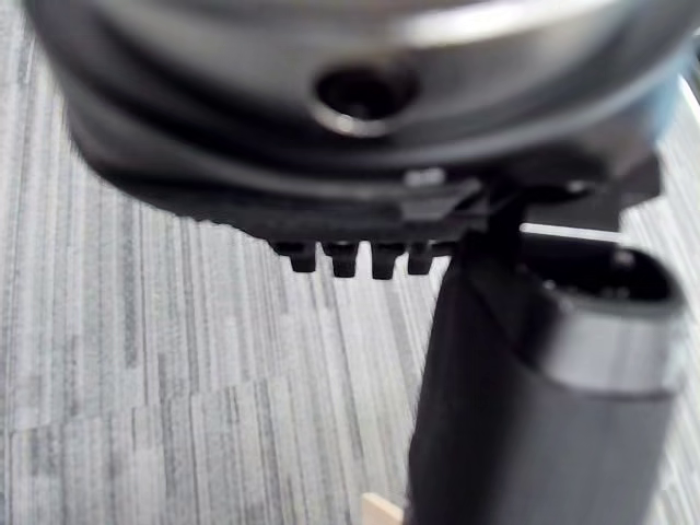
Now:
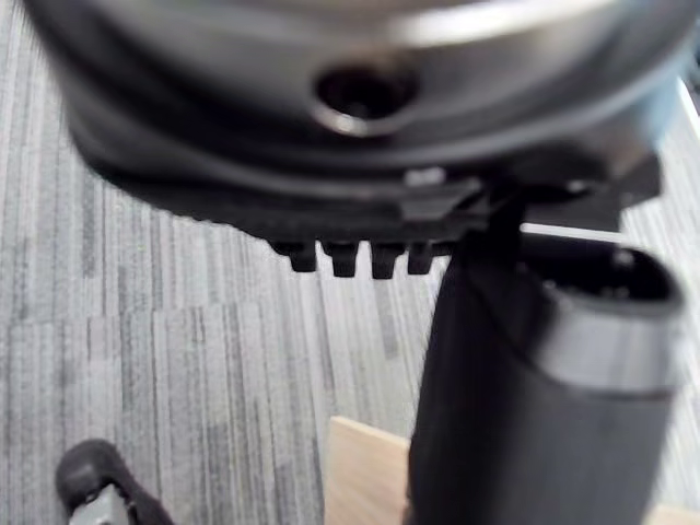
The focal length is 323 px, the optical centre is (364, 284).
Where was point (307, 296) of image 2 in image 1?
[333, 365]
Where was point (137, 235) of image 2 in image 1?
[174, 321]
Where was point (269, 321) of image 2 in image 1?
[298, 393]
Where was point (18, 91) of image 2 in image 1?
[61, 196]
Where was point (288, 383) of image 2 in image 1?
[318, 455]
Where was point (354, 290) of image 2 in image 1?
[378, 352]
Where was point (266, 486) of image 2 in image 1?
out of view
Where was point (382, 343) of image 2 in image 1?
[407, 405]
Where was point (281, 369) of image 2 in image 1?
[311, 441]
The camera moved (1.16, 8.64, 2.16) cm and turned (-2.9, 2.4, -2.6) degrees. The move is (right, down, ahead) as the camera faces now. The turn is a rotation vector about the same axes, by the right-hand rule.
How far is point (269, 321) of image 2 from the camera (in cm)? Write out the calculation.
Same point in image 1: (298, 393)
Lens distortion: small
Corrected for the turn = (298, 393) rotated by (2.9, -2.4, 2.6) degrees = (280, 373)
Shift in y = 373 - 321 = 52 px
Pixels from centre = 373 - 284 = 89 px
Depth = (focal length · move down - pixels from centre · move ahead) / shift = (323 · 8.64 - 89 · 2.16) / 52 = (2790.72 - 192.24) / 52 = 2598.48 / 52 = 50.0 cm
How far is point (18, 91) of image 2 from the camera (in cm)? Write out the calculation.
Same point in image 1: (61, 196)
Lens distortion: too large to triangulate
Depth by eye ≈ 40.3 cm
